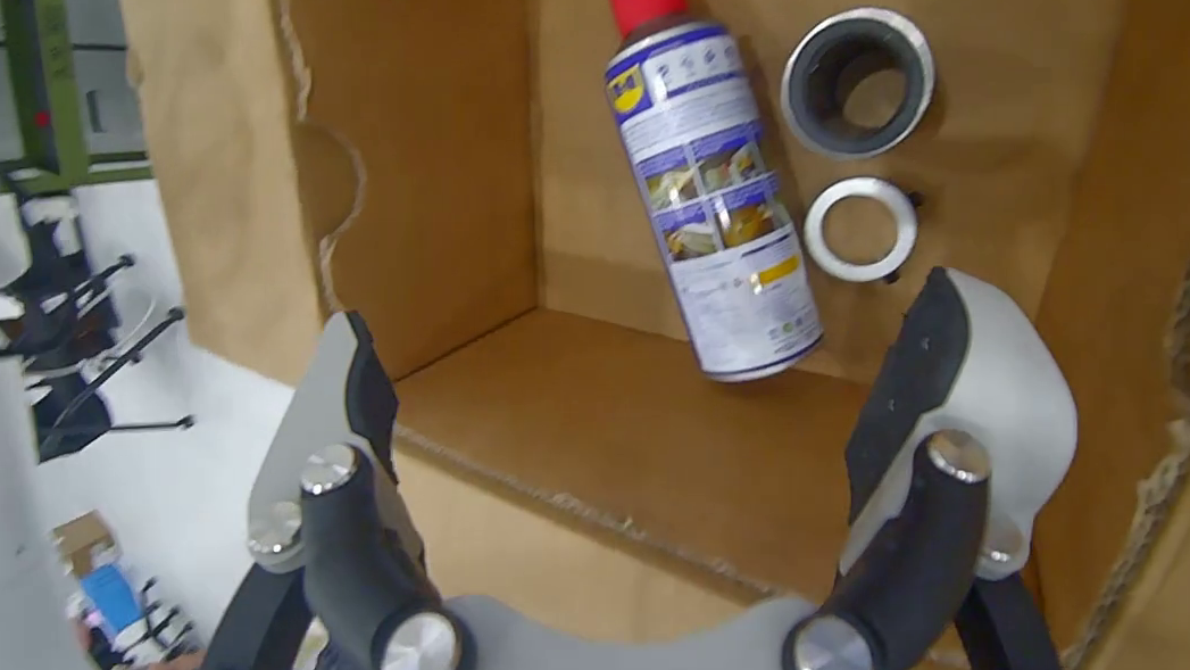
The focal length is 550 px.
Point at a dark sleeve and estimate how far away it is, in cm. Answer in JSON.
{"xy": [857, 83], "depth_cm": 24.8}
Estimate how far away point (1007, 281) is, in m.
0.248
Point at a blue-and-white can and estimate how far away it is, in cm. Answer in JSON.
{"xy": [709, 182], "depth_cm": 23.7}
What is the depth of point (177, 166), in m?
0.256
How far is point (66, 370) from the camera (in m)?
1.860
